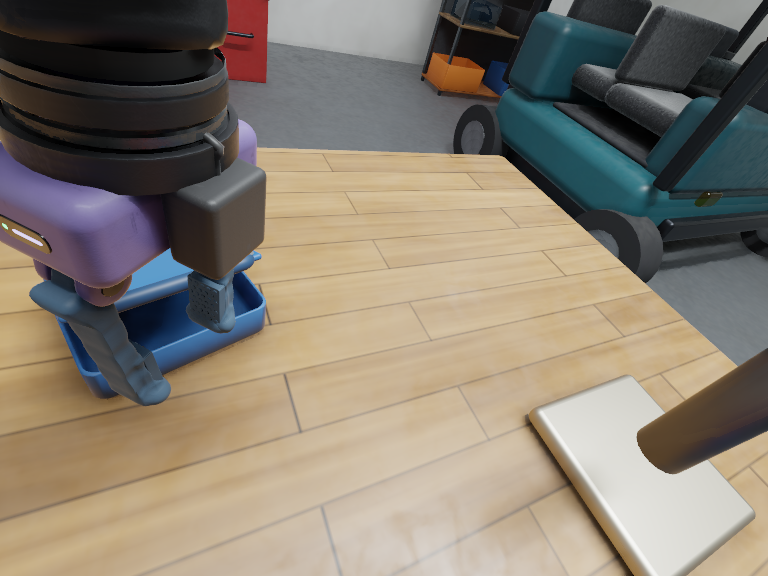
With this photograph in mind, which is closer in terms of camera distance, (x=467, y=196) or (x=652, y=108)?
(x=467, y=196)

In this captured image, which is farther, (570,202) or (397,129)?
(397,129)

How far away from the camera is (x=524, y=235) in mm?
652

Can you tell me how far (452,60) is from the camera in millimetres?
4015

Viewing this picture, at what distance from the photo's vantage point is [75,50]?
0.093 m

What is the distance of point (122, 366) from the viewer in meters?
0.170

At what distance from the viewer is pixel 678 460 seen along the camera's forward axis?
0.269 meters

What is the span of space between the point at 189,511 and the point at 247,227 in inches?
9.27

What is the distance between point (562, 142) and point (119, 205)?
2.369 m

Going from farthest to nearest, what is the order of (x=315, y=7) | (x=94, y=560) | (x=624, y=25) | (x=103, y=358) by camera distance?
(x=315, y=7)
(x=624, y=25)
(x=94, y=560)
(x=103, y=358)

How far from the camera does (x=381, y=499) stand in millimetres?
307

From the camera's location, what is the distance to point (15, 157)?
11.0 centimetres

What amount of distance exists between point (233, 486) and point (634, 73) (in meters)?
2.582

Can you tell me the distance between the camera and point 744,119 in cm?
159.3

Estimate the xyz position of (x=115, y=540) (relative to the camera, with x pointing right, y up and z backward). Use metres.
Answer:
(-0.175, -0.165, -0.250)

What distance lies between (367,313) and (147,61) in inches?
13.98

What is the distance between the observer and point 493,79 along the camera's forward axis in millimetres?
4197

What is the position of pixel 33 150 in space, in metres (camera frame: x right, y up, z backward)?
(-0.096, 0.038, -0.105)

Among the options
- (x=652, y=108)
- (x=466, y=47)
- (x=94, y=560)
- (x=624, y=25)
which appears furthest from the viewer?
(x=466, y=47)

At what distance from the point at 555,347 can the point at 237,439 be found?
1.230ft

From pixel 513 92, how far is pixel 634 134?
2.415 feet

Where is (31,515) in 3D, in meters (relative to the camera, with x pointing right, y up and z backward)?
(-0.229, -0.148, -0.249)

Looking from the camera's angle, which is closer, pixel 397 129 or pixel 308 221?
pixel 308 221
